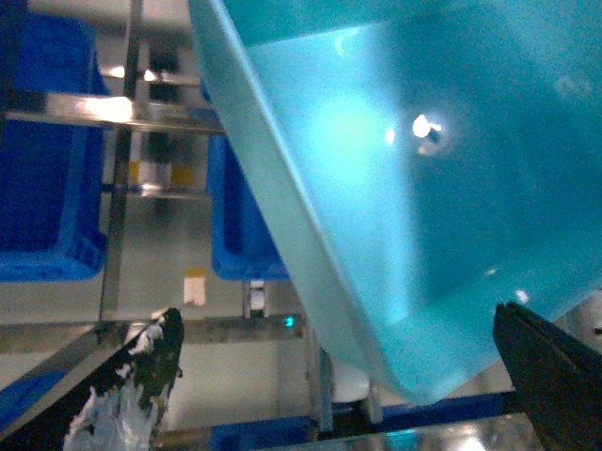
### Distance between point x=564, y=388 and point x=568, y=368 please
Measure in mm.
~5 mm.

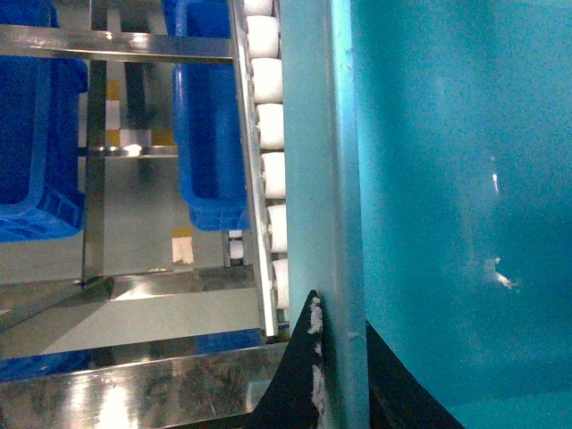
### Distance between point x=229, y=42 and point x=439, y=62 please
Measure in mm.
~174 mm.

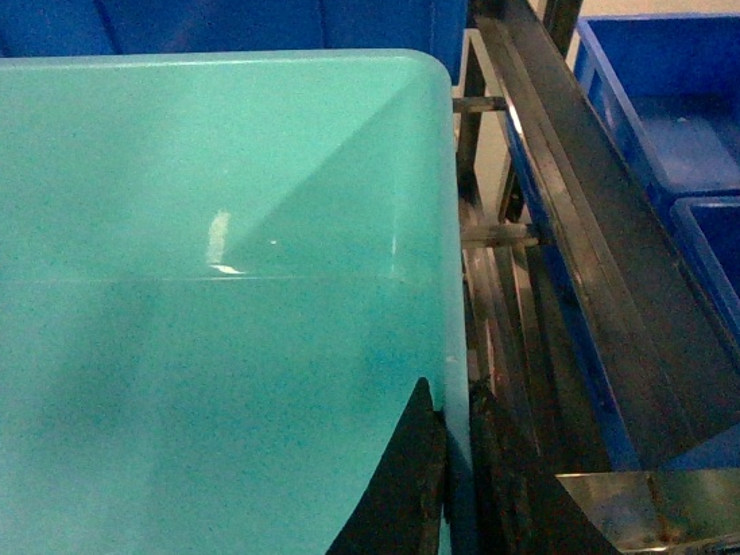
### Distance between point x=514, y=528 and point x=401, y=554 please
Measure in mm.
~15 mm.

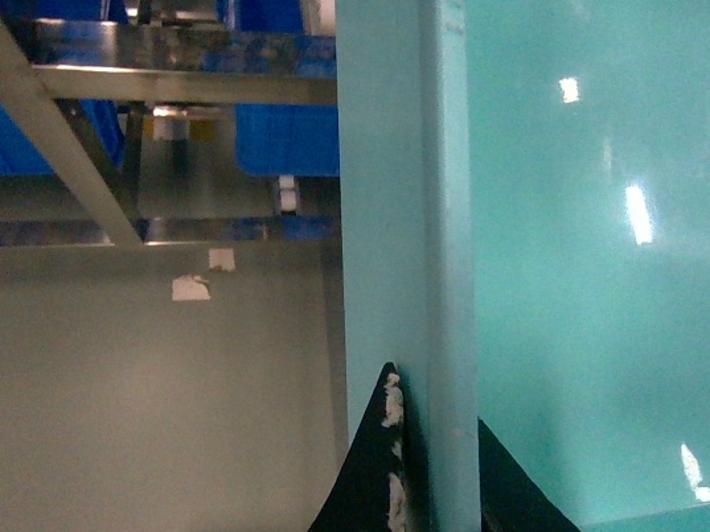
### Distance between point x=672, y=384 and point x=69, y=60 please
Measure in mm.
~362 mm.

